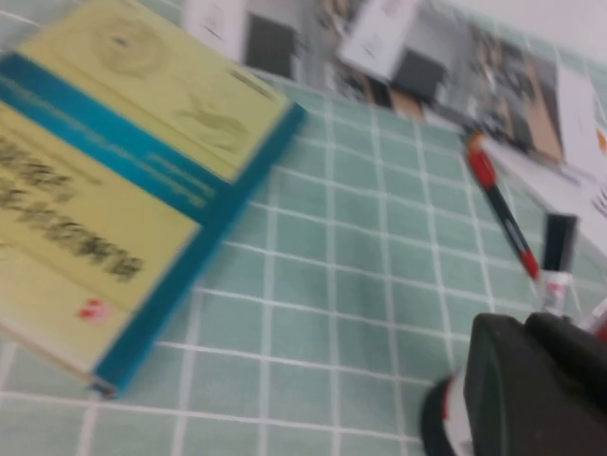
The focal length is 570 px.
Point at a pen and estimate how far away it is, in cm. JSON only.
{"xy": [479, 161], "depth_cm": 53.9}
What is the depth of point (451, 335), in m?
0.425
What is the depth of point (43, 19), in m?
0.438
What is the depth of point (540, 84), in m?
0.636
